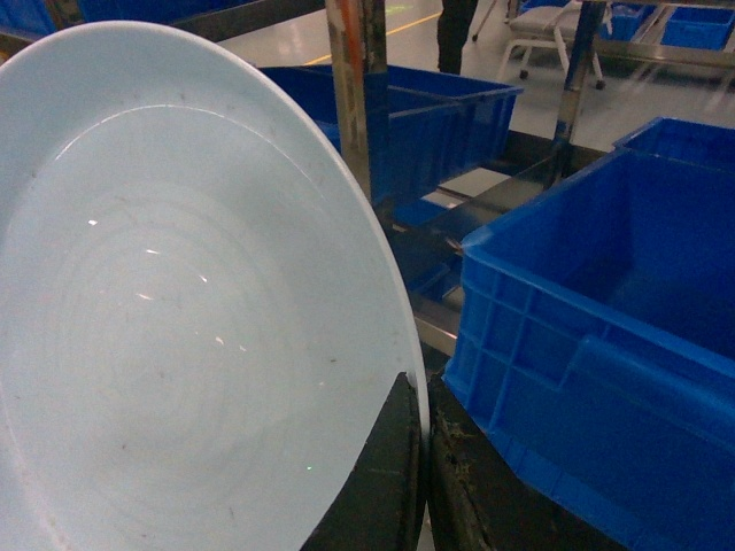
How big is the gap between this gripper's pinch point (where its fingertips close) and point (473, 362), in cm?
31.0

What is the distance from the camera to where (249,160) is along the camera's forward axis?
0.112 metres

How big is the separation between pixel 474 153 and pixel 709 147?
0.460 m

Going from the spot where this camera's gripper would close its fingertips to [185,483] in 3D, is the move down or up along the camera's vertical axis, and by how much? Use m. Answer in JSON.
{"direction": "down", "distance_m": 0.033}

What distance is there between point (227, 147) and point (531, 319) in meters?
0.274

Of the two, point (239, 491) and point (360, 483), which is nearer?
point (360, 483)

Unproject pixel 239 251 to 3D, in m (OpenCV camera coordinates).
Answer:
(-0.036, -0.009, 0.121)

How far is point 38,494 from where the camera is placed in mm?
140

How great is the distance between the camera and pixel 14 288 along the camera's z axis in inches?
5.40

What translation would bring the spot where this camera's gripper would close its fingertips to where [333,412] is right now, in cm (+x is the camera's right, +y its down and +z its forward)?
(-1.9, 0.8, 1.0)

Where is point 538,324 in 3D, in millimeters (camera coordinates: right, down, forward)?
(118, 28, 333)

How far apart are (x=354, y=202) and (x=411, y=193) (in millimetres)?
795

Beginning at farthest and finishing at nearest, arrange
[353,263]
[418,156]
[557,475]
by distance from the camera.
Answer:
[418,156], [557,475], [353,263]

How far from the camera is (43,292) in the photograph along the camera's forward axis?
0.451 feet

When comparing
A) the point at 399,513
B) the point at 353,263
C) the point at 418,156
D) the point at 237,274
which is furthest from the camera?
the point at 418,156

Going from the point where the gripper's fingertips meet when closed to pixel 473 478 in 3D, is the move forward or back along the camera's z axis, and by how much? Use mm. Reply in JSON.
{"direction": "back", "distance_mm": 32}

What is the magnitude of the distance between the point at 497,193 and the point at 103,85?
0.794m

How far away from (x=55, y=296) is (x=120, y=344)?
26mm

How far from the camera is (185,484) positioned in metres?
0.130

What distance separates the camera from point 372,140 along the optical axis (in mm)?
471

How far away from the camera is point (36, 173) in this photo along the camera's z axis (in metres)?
0.132

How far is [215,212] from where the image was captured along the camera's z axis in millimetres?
122

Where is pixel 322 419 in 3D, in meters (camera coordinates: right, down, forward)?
(-0.013, 0.033, 0.113)

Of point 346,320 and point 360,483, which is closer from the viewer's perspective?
point 360,483

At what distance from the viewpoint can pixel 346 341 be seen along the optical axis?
0.354 ft

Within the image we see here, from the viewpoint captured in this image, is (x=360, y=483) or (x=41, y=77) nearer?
(x=360, y=483)

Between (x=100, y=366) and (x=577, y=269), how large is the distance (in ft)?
1.997
